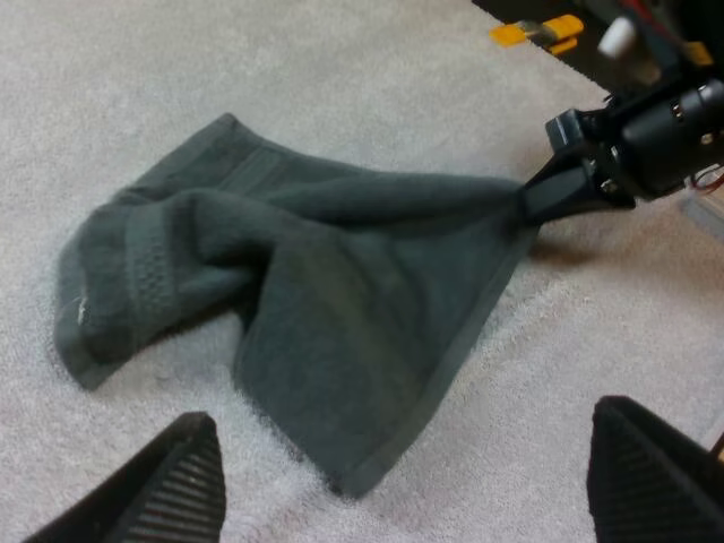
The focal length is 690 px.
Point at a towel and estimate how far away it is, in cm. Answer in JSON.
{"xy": [363, 277], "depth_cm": 46.2}
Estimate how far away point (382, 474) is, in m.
0.389
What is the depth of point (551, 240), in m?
0.543
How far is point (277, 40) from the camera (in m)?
0.638
